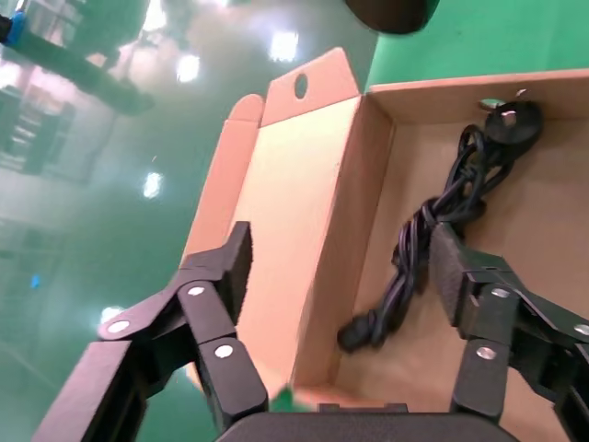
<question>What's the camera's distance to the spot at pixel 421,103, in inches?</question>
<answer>12.0 in or so.</answer>
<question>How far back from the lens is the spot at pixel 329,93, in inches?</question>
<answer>The depth is 14.1 in.</answer>
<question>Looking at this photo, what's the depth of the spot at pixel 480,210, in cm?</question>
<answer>27.2 cm from the camera.</answer>
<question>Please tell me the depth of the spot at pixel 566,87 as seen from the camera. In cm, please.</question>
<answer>24.0 cm from the camera.</answer>
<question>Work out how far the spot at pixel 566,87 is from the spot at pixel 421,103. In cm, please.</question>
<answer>Around 9.8 cm.</answer>
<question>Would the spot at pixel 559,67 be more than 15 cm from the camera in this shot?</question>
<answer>Yes</answer>
